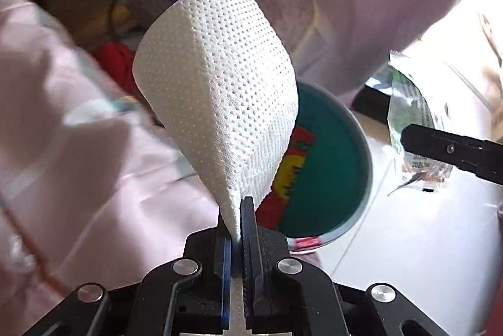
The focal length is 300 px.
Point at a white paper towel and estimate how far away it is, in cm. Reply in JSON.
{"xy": [212, 69], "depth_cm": 10.0}
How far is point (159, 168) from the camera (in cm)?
22.6
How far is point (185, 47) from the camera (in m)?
0.10
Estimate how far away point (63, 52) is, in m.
0.23
